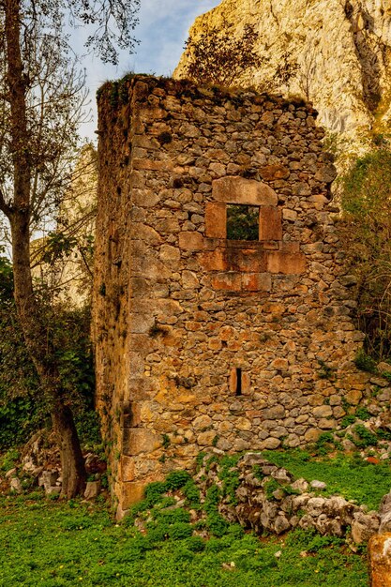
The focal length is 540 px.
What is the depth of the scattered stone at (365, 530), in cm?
502.0
